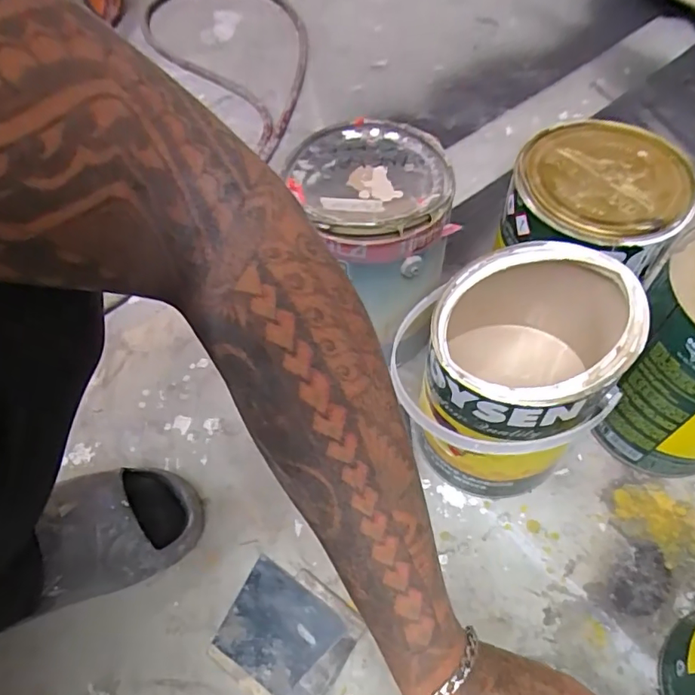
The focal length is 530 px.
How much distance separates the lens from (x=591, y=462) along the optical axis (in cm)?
55.7

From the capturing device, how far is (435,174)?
0.53m

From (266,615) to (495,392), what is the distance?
30.7 centimetres

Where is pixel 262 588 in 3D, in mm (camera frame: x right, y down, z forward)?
(-83, 240, 492)

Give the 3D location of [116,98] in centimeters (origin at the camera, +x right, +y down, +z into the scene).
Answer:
(-7.0, -7.3, 17.9)

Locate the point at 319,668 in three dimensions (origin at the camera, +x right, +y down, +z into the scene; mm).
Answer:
(-25, 297, 447)

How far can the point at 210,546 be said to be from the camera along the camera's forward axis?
0.52m

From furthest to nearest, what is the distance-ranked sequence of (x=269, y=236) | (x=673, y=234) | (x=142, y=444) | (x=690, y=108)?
(x=690, y=108)
(x=142, y=444)
(x=673, y=234)
(x=269, y=236)

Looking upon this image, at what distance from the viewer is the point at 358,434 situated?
0.23 metres

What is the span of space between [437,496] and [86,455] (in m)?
0.39

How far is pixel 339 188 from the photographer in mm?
518

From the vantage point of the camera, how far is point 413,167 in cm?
53.0

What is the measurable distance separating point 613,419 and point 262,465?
1.238 ft

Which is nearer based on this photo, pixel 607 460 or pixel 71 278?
pixel 71 278

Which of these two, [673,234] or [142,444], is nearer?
[673,234]

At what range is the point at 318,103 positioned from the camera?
0.95 metres

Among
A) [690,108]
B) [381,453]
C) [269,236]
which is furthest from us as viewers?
[690,108]

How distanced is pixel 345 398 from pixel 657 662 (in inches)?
17.72

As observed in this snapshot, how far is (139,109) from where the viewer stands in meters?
0.18

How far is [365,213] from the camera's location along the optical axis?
0.48m

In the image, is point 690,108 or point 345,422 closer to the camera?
point 345,422

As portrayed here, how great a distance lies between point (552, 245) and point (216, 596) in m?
0.44

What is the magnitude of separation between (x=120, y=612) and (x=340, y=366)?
427 mm
